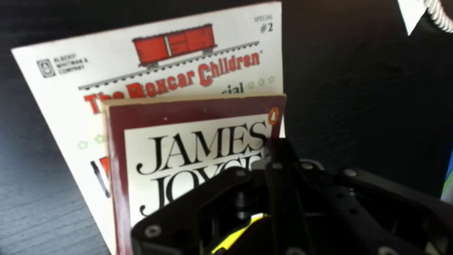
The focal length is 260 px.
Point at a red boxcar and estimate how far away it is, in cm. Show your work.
Position in the image: (161, 47)
Edge pixels: (137, 54), (213, 38)
Span in pixels = √((213 - 137)² + (54 - 38)²) = 78 px
True span ≈ 4.2 cm
Depth = focal length × true span / span in pixels = 260 × 4.2 / 78 = 14.0 cm
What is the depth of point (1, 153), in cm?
11.5
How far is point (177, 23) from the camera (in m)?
0.133
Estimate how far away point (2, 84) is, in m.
0.109
